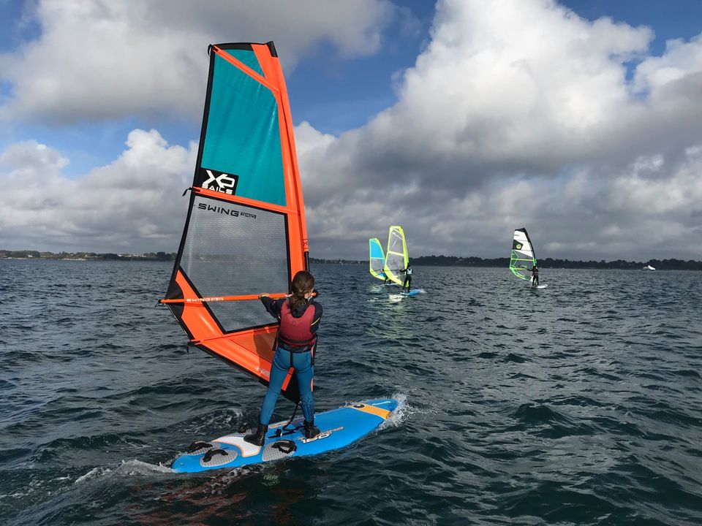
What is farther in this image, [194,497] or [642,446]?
[642,446]

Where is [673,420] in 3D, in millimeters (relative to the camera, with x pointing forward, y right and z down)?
(7086, 5516, 2699)

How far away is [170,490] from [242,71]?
5368mm

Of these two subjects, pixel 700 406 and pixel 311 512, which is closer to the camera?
pixel 311 512

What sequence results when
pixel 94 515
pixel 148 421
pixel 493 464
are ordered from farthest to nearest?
pixel 148 421
pixel 493 464
pixel 94 515

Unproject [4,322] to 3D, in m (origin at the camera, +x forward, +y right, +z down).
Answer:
(16.88, -14.12, 2.43)

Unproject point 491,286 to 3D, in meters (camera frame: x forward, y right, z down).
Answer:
(51.31, 17.37, 2.95)

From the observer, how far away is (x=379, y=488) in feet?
16.4

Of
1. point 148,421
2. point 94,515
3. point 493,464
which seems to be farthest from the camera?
point 148,421

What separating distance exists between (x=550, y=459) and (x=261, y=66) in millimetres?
6787

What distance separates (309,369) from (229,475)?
1.62 m

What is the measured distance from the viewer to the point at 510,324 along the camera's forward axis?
18453mm

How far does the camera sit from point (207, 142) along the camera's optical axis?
559 cm

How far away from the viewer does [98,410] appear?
24.8 feet

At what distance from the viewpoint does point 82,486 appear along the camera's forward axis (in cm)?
486

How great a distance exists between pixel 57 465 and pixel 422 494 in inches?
185

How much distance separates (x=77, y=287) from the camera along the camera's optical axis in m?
38.6

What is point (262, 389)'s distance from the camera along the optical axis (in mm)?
8992

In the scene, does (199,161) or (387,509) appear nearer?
(387,509)

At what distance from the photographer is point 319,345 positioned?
13.9 meters

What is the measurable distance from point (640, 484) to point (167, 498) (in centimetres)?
557

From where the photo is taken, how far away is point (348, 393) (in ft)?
28.6

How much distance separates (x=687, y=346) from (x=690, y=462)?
33.1ft
